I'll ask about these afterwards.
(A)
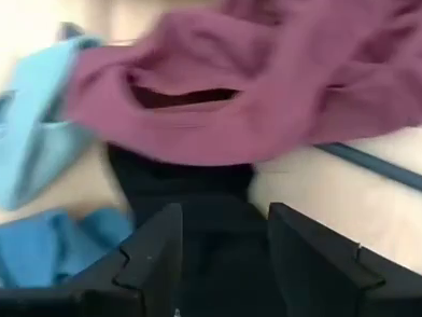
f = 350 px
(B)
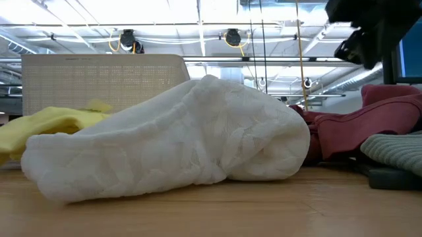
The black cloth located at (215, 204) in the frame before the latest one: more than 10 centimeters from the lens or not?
Yep
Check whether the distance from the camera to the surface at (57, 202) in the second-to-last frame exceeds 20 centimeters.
Yep
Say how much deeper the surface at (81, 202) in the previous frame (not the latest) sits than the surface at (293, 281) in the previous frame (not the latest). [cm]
20.4
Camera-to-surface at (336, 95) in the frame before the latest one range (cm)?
20.9
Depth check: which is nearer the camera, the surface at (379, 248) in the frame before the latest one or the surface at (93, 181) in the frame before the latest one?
surface at (379, 248) in the frame before the latest one
